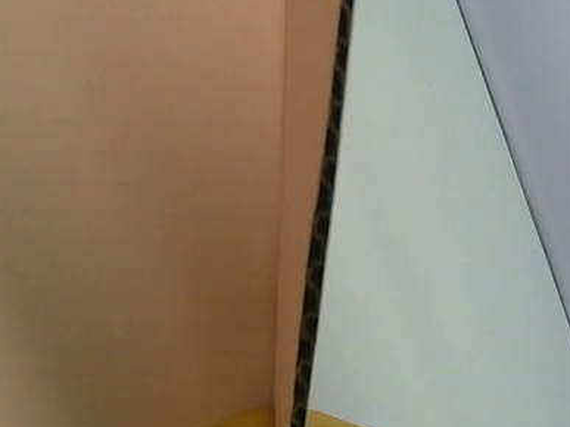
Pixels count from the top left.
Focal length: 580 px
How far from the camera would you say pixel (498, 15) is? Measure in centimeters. 40.3
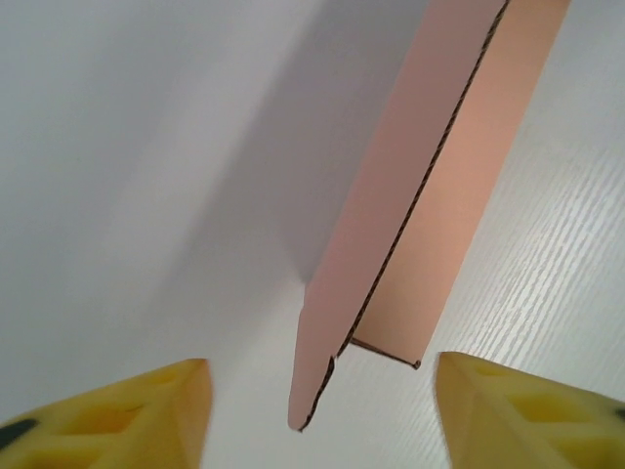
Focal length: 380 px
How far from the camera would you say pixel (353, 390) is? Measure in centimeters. 22.5
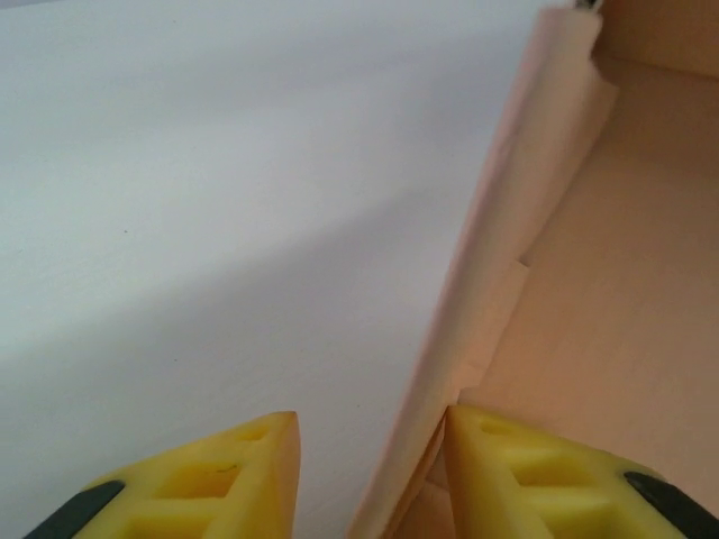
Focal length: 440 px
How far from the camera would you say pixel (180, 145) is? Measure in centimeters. 20.9
